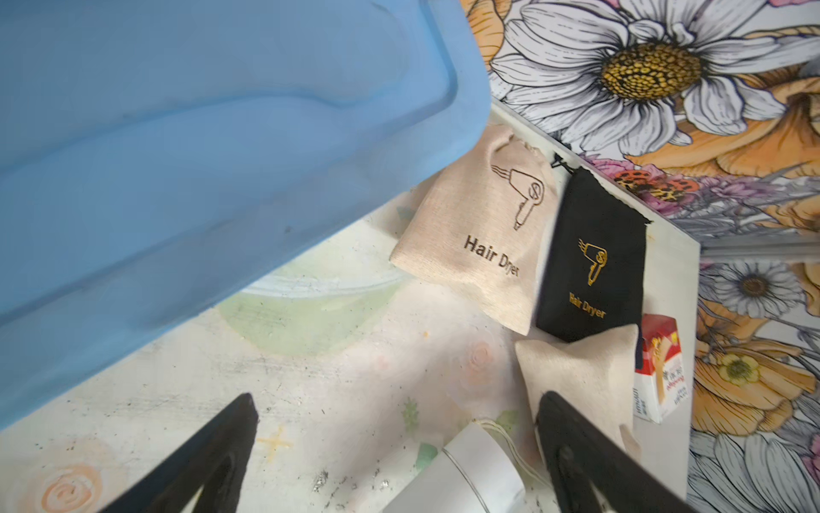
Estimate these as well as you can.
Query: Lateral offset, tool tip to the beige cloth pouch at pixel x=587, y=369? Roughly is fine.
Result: right 0.23 metres
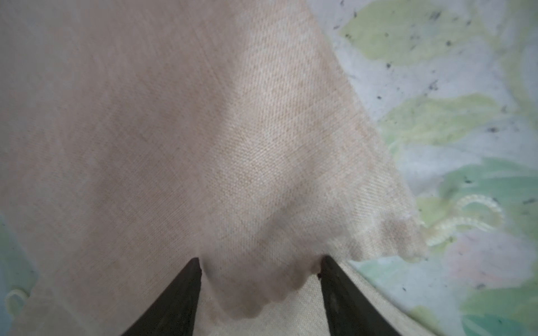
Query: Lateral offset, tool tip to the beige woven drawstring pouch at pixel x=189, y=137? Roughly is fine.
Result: left 0.04 metres
